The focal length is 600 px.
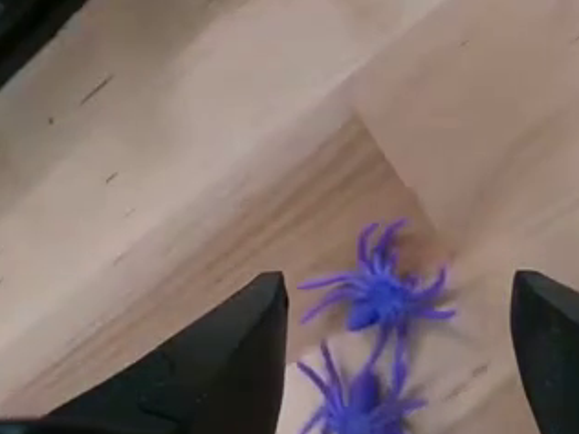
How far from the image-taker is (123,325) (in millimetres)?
154

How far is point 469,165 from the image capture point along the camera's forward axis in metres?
0.114

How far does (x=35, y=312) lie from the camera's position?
165 mm

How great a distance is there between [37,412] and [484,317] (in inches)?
4.86

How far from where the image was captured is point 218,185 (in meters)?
0.137

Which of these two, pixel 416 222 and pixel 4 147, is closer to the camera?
pixel 416 222

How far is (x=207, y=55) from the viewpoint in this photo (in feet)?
0.439

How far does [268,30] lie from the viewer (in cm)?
12.7

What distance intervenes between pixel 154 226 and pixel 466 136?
7.6 cm

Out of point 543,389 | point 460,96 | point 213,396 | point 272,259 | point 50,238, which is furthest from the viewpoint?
point 50,238

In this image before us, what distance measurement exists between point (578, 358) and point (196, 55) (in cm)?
9.9

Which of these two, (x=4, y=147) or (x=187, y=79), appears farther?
(x=4, y=147)

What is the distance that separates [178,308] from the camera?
147 millimetres

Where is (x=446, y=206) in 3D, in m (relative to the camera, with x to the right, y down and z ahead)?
(0.032, -0.002, 0.117)

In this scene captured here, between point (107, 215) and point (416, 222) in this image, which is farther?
point (107, 215)

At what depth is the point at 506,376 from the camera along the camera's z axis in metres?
0.118

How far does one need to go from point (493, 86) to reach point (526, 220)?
27mm

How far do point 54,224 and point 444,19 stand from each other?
0.356 ft

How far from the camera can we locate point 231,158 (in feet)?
0.443

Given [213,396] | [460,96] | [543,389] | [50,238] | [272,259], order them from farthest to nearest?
[50,238], [272,259], [460,96], [543,389], [213,396]

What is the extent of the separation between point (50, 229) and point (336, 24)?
3.57 inches

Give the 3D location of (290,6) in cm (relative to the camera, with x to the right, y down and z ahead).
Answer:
(0.0, -4.5, 12.4)

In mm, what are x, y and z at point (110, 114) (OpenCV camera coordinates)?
(-42, -25, 146)
